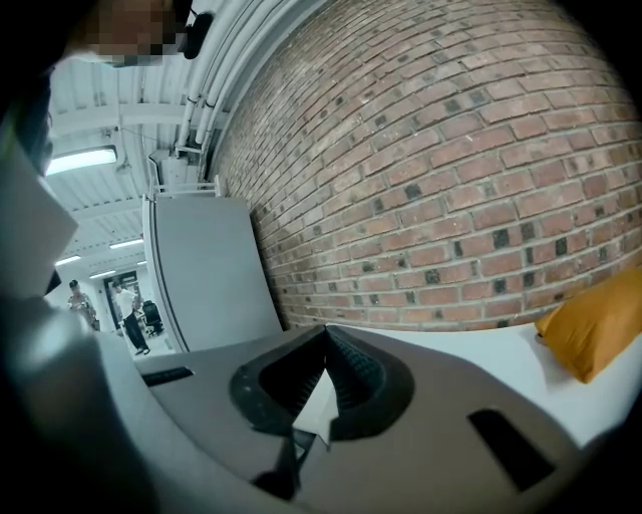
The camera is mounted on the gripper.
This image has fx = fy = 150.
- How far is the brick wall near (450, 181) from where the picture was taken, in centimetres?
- I'd say 28.7 centimetres.
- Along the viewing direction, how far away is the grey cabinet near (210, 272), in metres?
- 0.630 metres.
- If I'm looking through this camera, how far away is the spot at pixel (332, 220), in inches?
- It's roughly 21.3 inches from the lens.
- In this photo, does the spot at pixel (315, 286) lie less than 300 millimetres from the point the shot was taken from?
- No.
